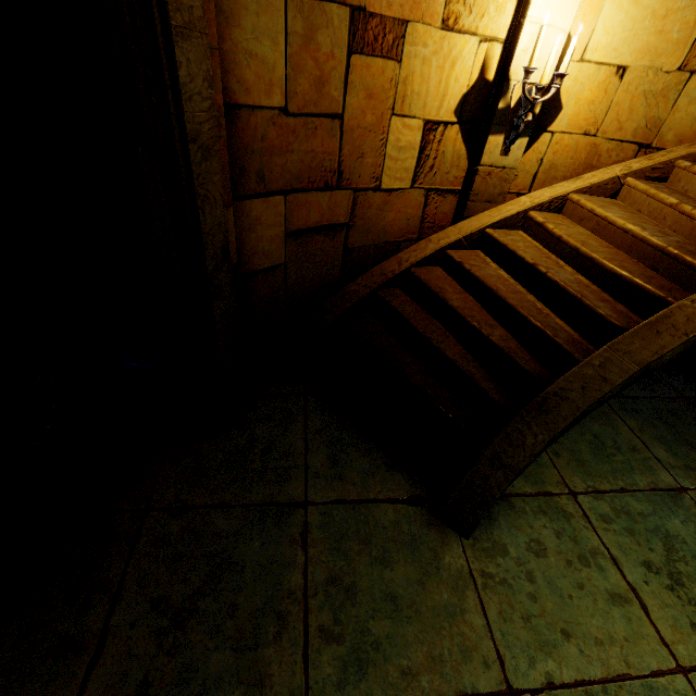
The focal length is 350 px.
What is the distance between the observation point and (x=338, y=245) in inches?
148

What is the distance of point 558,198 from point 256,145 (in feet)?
10.6

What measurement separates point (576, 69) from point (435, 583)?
15.6 feet

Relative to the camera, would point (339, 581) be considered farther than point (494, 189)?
No

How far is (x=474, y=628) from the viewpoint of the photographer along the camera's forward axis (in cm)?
214

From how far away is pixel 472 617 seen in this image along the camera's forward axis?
2182mm

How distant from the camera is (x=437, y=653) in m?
2.03

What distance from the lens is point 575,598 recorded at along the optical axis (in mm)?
2330

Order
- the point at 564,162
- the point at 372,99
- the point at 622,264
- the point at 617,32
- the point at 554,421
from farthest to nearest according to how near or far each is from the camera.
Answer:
1. the point at 564,162
2. the point at 617,32
3. the point at 372,99
4. the point at 622,264
5. the point at 554,421

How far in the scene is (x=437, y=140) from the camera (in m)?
3.56

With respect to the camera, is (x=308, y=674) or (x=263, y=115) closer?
(x=308, y=674)

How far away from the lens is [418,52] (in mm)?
3006

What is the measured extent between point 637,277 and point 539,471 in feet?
5.78

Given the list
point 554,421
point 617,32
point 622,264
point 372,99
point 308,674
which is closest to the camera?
point 308,674

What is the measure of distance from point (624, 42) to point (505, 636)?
5108 millimetres

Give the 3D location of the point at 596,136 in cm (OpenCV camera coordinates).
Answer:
(271, -231, 379)

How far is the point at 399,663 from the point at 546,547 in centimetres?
136

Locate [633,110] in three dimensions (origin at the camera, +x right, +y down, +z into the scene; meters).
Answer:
(2.99, -2.49, 3.64)

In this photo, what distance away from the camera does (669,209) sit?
305 cm

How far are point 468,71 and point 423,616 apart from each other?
444 cm

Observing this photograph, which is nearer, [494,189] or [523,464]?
[523,464]

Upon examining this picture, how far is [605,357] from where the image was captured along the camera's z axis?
2426 millimetres

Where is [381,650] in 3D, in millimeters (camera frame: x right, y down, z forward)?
(191, 1744, 2004)
